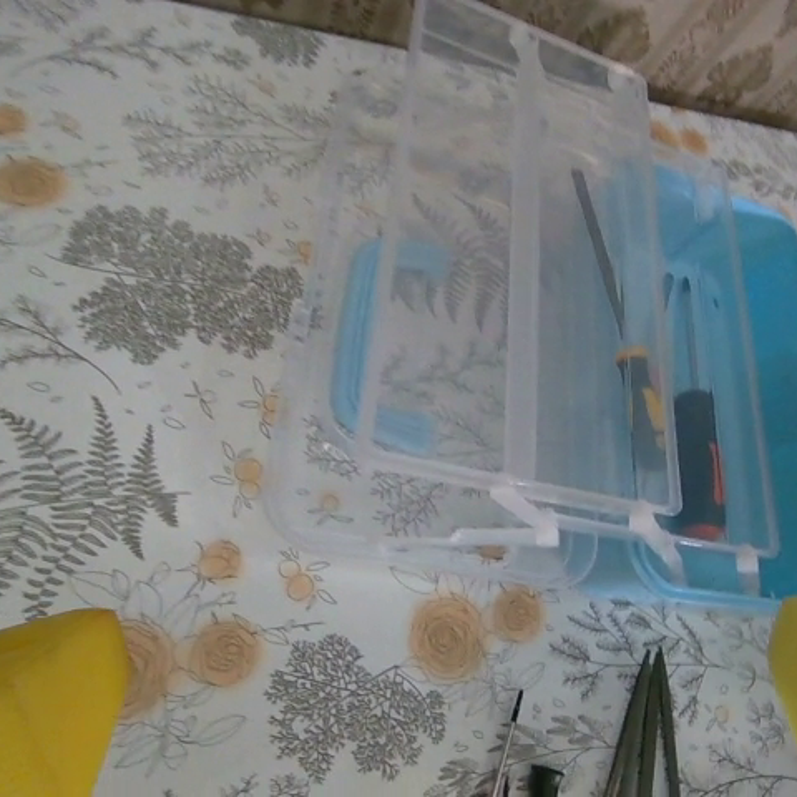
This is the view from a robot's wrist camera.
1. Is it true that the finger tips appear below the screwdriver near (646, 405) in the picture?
Yes.
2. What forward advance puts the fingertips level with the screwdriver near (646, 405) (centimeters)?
Still 19 cm.
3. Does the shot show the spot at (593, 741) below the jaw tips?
Yes.
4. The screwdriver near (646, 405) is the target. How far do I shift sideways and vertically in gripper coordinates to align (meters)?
Move 0.09 m to the right and 0.06 m down.
